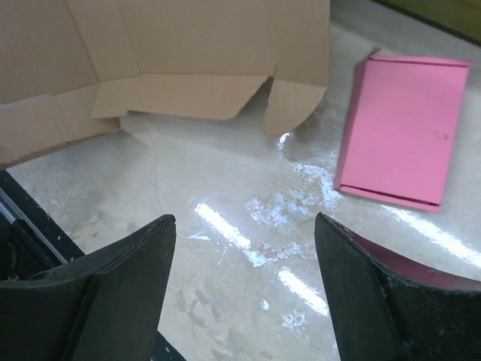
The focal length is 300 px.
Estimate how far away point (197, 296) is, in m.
0.326
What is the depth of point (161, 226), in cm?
12.6
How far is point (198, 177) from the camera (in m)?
0.341
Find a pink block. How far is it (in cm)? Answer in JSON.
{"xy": [406, 101], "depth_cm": 25.3}
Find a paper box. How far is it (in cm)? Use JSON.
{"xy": [191, 58], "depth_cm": 29.8}
